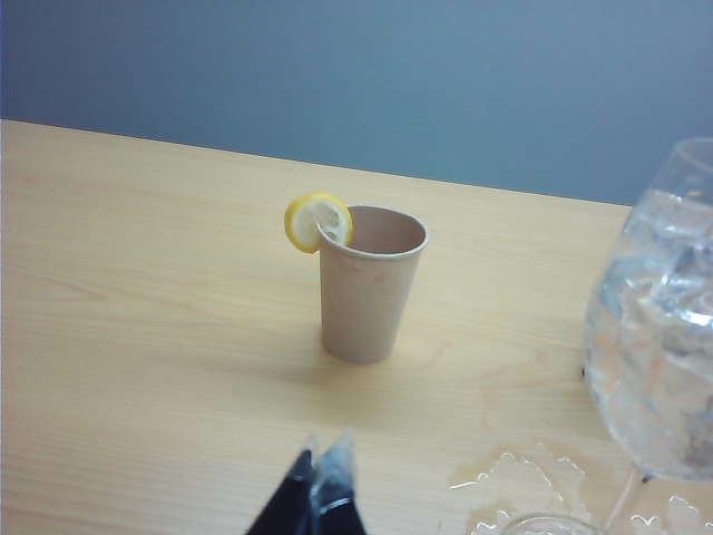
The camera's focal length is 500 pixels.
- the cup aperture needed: 6.0 centimetres
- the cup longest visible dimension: 11.1 centimetres
